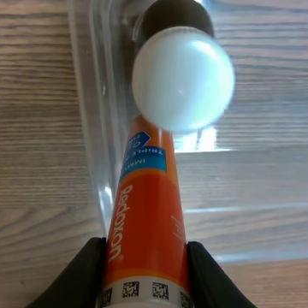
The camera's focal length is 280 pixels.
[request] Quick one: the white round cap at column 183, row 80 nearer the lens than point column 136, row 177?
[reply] yes
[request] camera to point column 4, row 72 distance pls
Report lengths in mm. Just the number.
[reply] 182
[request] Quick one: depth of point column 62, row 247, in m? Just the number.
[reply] 0.255
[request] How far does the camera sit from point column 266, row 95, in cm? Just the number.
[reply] 20.2
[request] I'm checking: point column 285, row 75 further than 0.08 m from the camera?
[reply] yes
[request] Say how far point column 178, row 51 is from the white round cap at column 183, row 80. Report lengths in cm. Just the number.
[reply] 0.8
